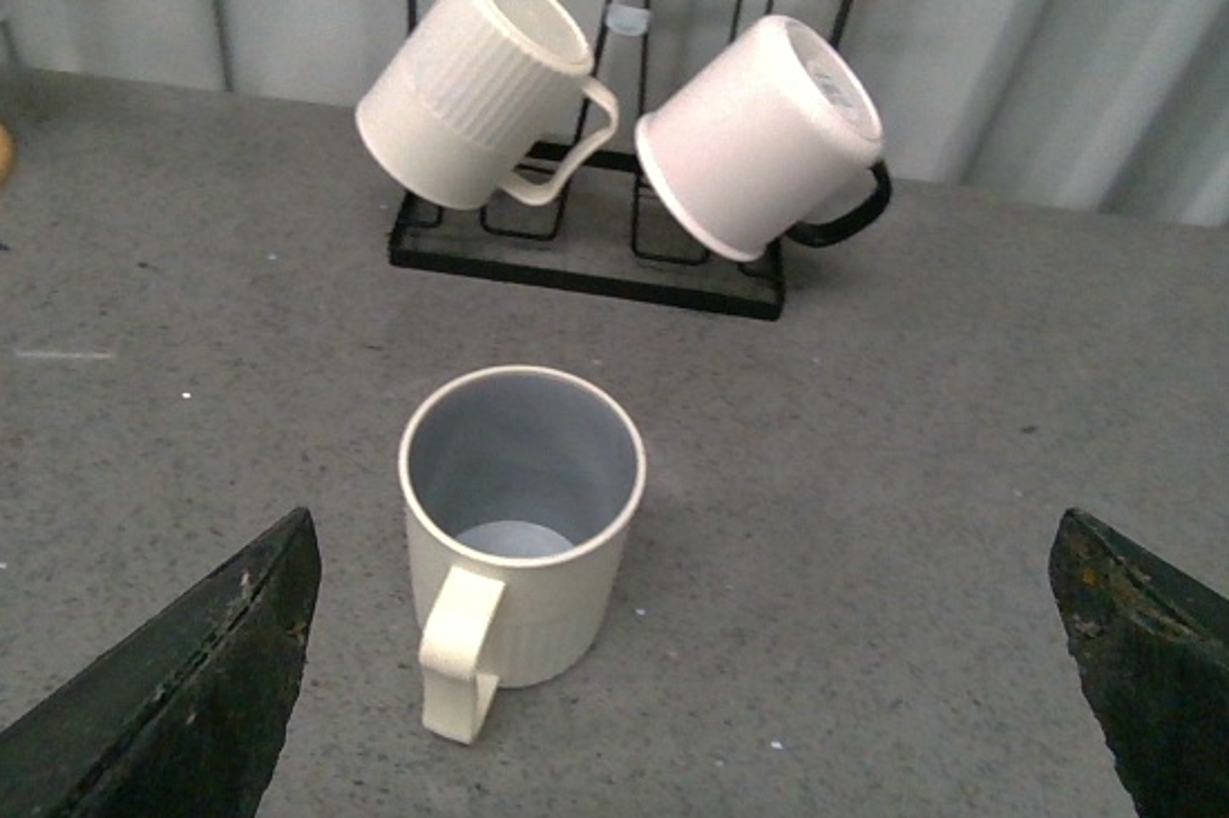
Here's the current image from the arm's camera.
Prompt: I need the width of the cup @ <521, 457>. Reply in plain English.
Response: The cup @ <521, 457> measures 7.0 centimeters across.

